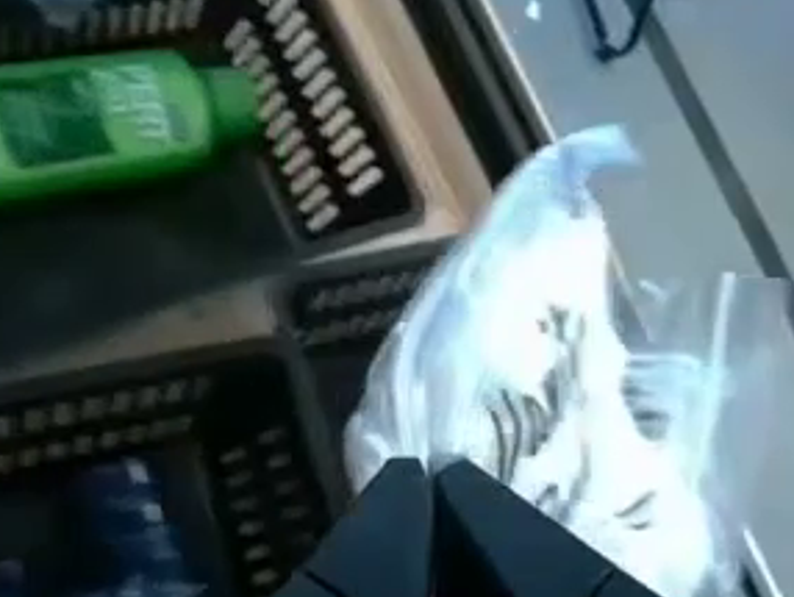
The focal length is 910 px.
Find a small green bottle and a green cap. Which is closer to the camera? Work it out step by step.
Small green bottle: at (87, 123), depth ≈ 25.3 cm
Green cap: at (234, 101), depth ≈ 28.0 cm
Compare the depths: 25.3 < 28.0
Answer: small green bottle
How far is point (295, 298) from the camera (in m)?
0.241
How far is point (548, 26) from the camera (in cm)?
164.4
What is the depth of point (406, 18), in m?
0.348
